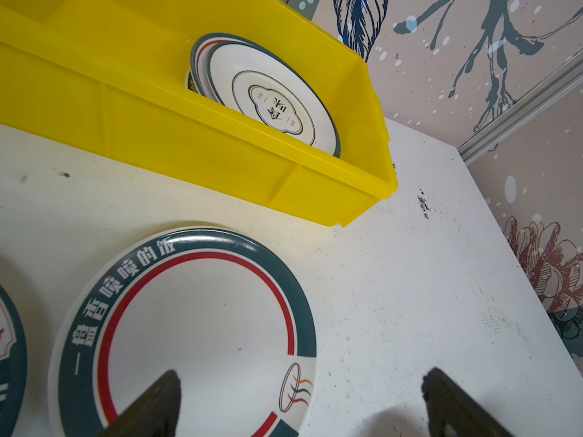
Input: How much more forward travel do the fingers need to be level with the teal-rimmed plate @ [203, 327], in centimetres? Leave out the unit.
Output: 9.5
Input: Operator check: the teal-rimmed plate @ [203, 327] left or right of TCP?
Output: left
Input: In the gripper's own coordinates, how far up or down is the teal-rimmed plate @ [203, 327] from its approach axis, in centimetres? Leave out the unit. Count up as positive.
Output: -7.0
